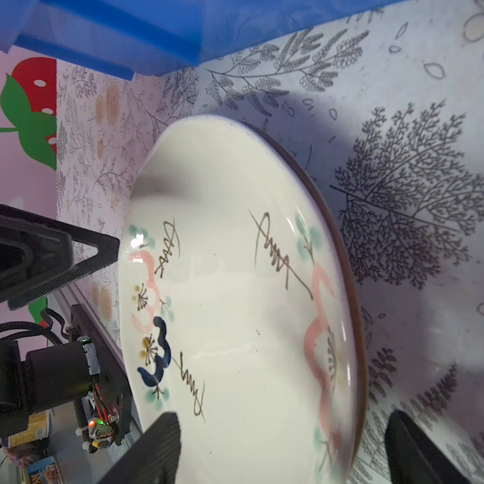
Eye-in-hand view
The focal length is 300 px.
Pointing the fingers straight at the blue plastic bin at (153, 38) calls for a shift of 61 mm to the left and 112 mm up.
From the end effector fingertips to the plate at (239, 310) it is 68 mm.
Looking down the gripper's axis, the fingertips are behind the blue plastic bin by 116 mm.
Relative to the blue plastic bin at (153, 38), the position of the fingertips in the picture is lower.
